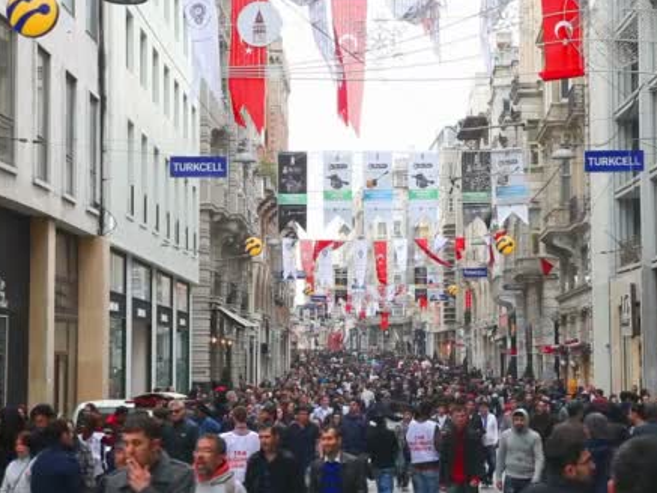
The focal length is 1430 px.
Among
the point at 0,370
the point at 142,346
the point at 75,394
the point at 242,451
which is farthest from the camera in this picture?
the point at 142,346

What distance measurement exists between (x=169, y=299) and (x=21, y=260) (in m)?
17.6

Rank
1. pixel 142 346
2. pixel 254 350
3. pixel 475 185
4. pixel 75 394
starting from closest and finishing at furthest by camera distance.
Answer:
pixel 75 394 < pixel 142 346 < pixel 475 185 < pixel 254 350

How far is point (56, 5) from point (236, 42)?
23.3 feet

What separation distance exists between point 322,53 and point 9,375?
7.91 meters

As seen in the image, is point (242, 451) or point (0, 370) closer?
point (242, 451)

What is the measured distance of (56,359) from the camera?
28470 mm

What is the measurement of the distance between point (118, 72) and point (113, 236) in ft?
12.4

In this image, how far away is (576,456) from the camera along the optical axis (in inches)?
265

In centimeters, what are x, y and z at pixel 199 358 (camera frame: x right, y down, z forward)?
(-458, 397, 5085)

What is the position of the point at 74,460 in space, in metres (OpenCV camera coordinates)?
(-1.87, 1.57, 10.55)

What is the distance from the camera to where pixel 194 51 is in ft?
86.0

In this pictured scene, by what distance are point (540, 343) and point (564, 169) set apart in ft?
44.4

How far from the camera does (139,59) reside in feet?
119

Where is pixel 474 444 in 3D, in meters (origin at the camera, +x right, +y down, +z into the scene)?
(1.69, 2.30, 16.63)

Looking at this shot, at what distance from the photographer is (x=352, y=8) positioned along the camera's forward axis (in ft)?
83.6

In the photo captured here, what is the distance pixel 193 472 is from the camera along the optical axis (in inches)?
328

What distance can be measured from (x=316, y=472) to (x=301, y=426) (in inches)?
194

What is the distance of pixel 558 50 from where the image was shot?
25.5 meters

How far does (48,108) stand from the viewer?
26.3m

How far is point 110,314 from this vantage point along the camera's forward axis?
3277 centimetres

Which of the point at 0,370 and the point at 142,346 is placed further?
the point at 142,346
